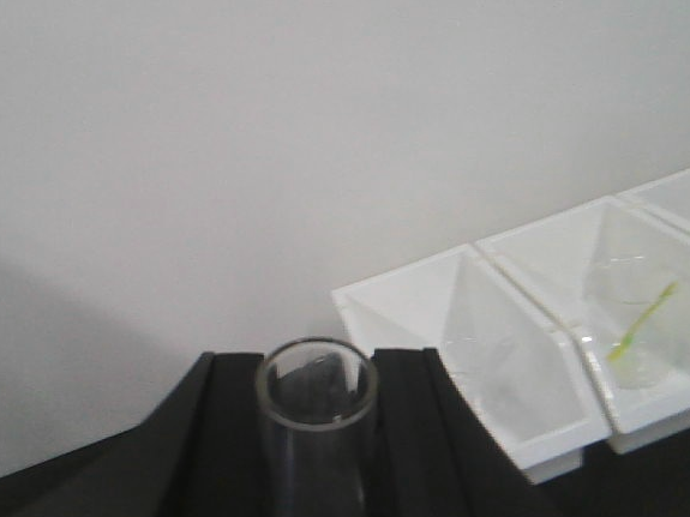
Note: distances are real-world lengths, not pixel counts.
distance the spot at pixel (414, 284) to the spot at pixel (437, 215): 0.095 m.
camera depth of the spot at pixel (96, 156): 0.558 m.
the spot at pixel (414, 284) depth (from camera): 0.630 m.
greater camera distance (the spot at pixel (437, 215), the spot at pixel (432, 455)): The spot at pixel (437, 215).
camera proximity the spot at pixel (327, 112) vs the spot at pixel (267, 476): The spot at pixel (267, 476).
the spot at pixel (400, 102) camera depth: 0.610 m.
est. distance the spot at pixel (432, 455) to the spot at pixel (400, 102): 0.560 m.
